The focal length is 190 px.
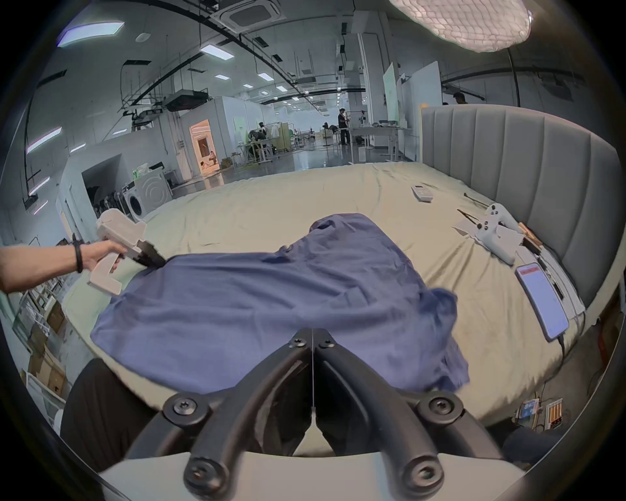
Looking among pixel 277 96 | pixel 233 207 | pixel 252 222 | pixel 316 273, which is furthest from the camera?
pixel 277 96

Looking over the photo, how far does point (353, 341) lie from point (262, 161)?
6.107 meters

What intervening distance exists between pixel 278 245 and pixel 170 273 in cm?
27.2

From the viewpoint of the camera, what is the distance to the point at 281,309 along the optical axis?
0.793 feet

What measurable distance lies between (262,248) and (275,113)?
24.918 ft

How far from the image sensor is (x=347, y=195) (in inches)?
22.82

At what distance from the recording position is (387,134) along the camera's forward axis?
265.2 cm

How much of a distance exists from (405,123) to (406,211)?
3576 mm

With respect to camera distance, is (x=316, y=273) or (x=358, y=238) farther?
(x=358, y=238)

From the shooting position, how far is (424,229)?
0.365 metres

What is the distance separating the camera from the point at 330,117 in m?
5.713

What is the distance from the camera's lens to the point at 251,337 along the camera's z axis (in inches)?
8.35

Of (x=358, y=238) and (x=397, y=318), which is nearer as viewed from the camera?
(x=397, y=318)

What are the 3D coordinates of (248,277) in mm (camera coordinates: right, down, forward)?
(-111, 47, 306)

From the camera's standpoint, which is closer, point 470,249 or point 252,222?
point 470,249

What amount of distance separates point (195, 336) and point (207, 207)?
65.6cm

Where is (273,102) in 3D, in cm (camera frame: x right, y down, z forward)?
(-152.5, -566.9, 550.6)

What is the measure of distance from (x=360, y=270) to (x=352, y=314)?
8.4cm

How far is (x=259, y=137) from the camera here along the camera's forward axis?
564.5 cm

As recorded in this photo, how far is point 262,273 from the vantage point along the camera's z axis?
1.016 ft

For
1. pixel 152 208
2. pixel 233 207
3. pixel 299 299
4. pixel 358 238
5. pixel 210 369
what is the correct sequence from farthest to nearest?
pixel 152 208
pixel 233 207
pixel 358 238
pixel 299 299
pixel 210 369

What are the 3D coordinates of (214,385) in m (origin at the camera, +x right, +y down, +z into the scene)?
(-0.113, 0.154, 0.154)

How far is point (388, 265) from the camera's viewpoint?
0.890 feet
